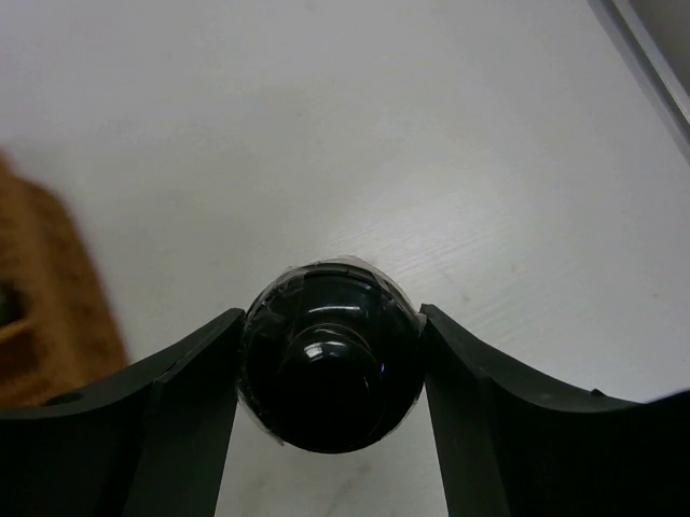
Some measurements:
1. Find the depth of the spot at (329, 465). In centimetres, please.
26.3 cm
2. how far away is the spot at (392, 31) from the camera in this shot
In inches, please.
12.1 in
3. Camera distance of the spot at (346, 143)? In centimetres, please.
29.5 cm
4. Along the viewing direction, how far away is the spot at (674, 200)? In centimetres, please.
27.9 cm
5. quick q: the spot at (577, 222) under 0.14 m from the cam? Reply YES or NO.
NO
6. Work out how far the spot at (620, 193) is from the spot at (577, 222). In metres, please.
0.036 m
